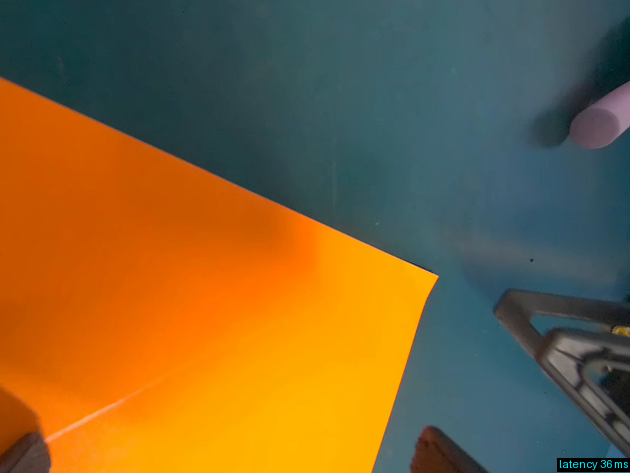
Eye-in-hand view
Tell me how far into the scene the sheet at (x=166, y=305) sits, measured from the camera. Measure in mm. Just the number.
101

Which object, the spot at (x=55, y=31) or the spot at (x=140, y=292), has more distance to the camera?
spot at (x=140, y=292)

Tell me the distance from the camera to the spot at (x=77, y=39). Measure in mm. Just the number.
73

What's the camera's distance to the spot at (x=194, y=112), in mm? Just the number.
97

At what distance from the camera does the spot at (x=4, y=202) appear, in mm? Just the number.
67

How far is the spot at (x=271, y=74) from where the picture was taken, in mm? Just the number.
114

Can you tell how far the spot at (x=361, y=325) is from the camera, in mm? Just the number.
171

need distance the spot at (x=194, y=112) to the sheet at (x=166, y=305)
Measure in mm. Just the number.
53

